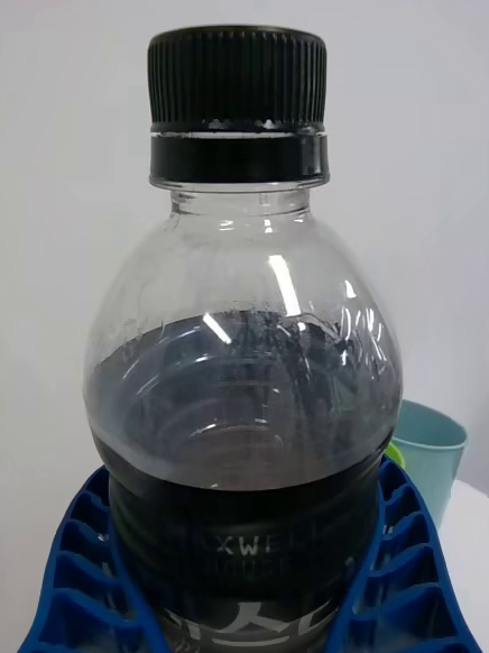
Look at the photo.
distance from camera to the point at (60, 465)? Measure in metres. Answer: Approx. 0.415 m.
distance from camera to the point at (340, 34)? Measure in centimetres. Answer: Approx. 47.7 cm.
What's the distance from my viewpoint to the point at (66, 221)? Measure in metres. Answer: Approx. 0.364 m.
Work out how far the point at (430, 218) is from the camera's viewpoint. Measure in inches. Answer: Approx. 25.5 in.
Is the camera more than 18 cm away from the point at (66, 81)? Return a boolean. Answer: True
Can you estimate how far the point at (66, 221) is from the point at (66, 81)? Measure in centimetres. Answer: Approx. 10.7 cm.
